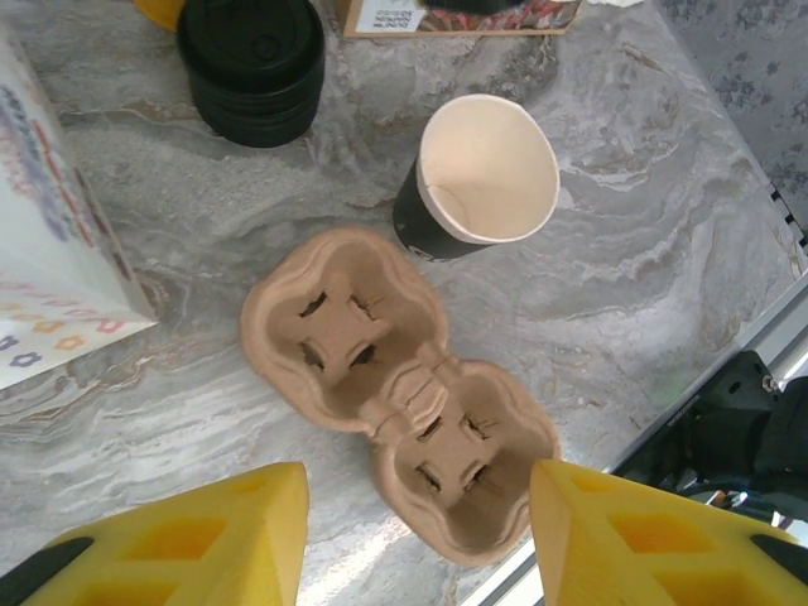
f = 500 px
### To back off from the cup, should the gripper head left or right in the camera's view?
Left

### Suppose the picture is rotated 360 degrees. Which side of the gripper would the cup then be on, right or left?
Right

